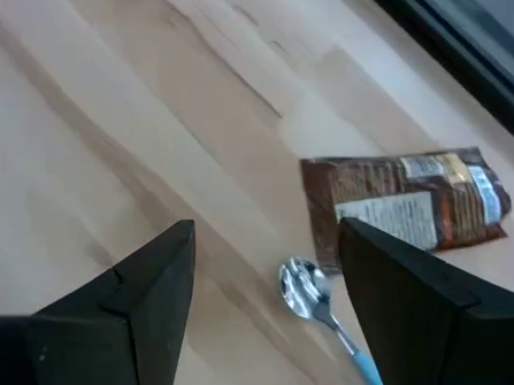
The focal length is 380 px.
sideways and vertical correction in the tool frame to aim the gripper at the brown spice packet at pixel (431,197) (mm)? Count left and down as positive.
-117, 45
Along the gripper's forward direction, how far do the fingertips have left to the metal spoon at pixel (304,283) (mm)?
108
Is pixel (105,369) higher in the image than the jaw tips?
no
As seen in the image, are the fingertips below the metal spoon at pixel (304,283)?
no
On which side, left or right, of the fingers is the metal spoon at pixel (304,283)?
right
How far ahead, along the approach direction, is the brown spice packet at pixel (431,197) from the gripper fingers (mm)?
132
